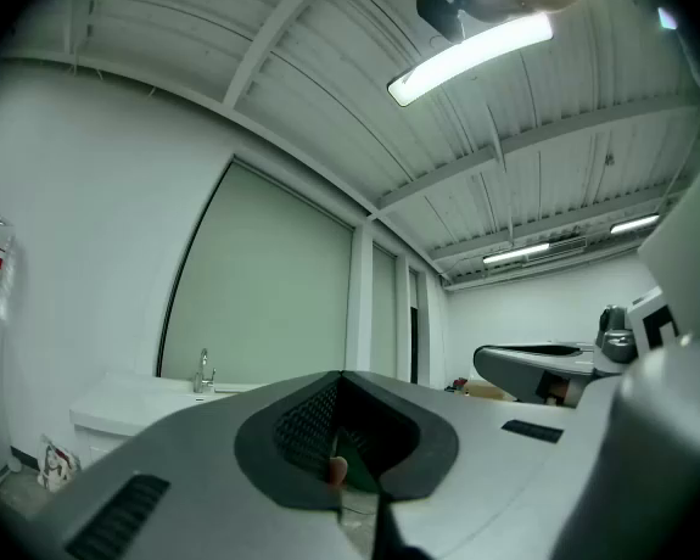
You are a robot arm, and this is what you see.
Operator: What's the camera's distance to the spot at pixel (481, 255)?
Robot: 308.3 cm
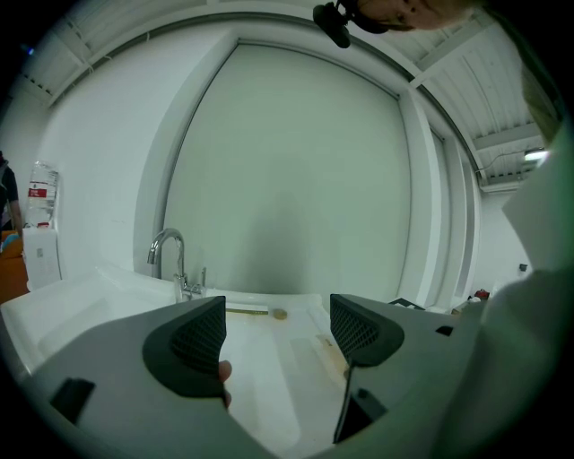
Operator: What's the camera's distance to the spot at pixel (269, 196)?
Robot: 59.8 cm
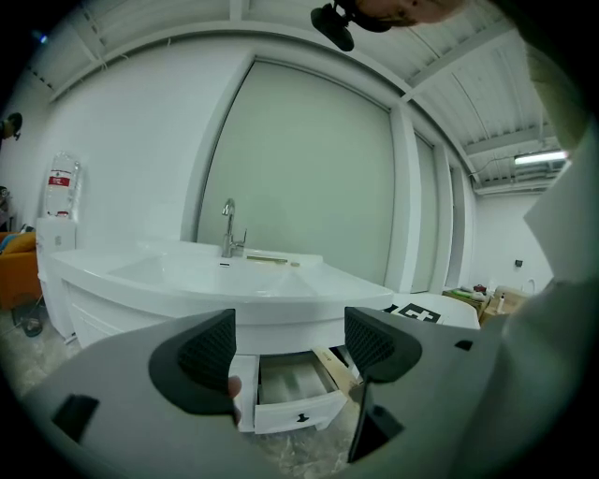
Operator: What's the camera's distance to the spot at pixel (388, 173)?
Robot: 113.6 cm
